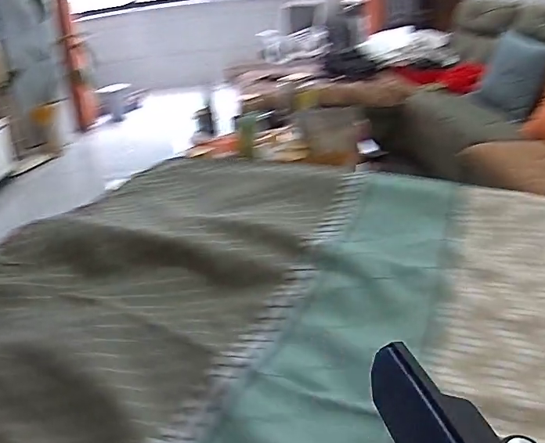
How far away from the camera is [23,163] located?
282.3cm

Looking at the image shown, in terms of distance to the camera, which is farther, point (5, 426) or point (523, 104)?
point (523, 104)

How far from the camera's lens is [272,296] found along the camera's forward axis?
0.284 m

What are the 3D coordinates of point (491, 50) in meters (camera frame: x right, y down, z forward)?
(1.212, -0.882, 2.281)

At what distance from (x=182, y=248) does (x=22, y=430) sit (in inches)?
6.35

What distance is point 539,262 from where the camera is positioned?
0.989ft

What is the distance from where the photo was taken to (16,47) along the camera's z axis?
282.0 cm

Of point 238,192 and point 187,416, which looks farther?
point 238,192

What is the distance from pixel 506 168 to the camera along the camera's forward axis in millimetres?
1397

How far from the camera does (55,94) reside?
3.100 metres

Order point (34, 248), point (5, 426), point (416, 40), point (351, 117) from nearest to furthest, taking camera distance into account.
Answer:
point (5, 426)
point (34, 248)
point (351, 117)
point (416, 40)

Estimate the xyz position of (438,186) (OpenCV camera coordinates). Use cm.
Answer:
(14.1, -2.8, 38.7)

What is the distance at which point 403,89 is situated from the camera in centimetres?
231.4

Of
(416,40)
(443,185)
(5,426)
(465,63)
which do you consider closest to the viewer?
(5,426)

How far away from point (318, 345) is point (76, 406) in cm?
12.5

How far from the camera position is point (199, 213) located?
37.4cm

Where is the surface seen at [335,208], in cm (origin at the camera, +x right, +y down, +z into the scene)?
(5.0, -1.0, 37.8)

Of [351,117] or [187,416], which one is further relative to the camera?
[351,117]

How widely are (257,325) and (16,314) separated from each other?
14.7 cm

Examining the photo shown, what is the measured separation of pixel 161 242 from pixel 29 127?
3.200 m

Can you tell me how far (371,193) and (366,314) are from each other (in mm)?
145

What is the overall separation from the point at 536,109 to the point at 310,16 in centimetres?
267.8

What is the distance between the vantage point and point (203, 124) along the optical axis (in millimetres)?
1670
